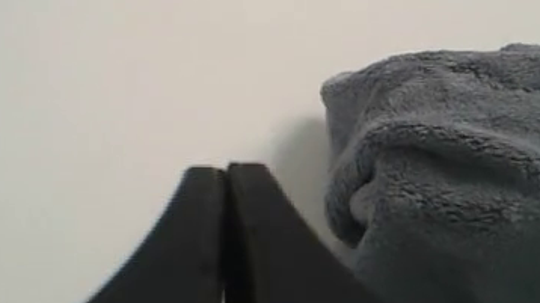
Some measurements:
the towel located at [509, 189] observed depth: 0.269m
